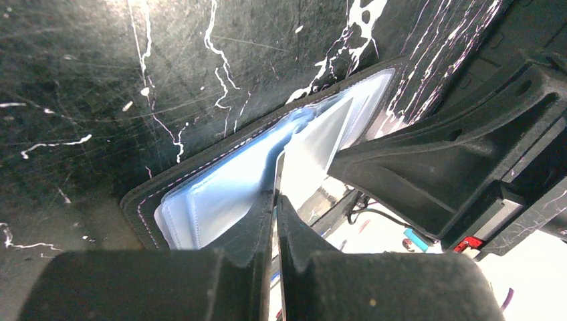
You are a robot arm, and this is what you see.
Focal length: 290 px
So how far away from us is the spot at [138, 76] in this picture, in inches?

I'd estimate 3 inches.

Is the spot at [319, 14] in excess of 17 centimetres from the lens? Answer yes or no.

no

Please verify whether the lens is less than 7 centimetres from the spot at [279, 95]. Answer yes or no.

no

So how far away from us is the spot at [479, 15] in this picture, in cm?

About 26 centimetres.

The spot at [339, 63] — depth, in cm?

It's about 13 centimetres away.

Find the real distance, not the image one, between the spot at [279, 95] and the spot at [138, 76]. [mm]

58 millimetres or so.

